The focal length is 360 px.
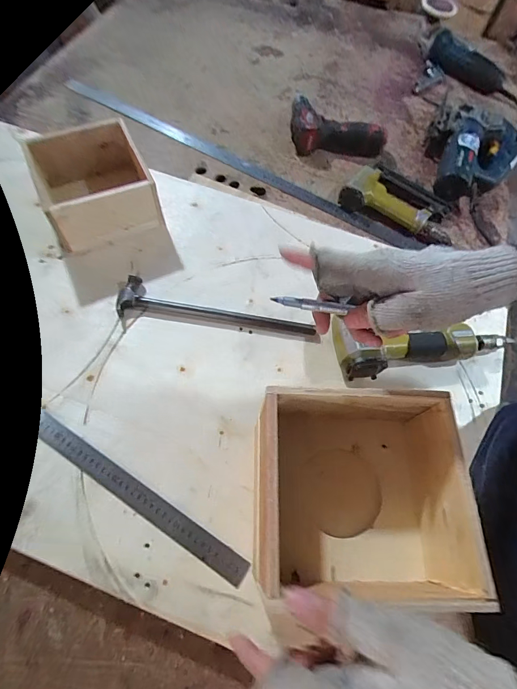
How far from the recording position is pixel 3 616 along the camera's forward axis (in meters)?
0.415

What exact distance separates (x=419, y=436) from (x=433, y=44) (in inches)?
37.94

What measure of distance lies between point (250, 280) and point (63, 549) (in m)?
0.439

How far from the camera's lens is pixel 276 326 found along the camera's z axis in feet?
1.833

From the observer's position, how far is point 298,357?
1.757 feet

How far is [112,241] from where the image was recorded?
60.4cm

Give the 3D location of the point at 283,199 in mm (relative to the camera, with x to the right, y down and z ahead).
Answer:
(48, -284, 712)

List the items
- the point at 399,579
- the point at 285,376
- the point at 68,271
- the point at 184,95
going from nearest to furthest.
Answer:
1. the point at 399,579
2. the point at 285,376
3. the point at 68,271
4. the point at 184,95

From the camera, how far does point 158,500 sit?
0.448 meters

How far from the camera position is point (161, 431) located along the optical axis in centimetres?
48.6

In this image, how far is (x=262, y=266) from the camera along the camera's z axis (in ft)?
2.019

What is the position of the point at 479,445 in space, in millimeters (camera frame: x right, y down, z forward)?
(290, 133, 478)

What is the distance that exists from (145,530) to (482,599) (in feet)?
1.131

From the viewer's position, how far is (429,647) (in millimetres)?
215

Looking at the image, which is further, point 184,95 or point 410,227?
point 184,95

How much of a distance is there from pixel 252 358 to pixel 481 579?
1.155ft

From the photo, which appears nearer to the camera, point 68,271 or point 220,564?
point 220,564

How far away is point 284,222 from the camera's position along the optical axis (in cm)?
65.8

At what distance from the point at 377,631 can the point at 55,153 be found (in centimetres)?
77.6

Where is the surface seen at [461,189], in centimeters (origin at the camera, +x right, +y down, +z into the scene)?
(38.7, -29.6, 69.6)

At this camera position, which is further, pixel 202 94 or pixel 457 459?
pixel 202 94

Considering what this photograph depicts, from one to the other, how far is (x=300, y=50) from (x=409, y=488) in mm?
1055

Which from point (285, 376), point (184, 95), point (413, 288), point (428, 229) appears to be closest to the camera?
point (413, 288)
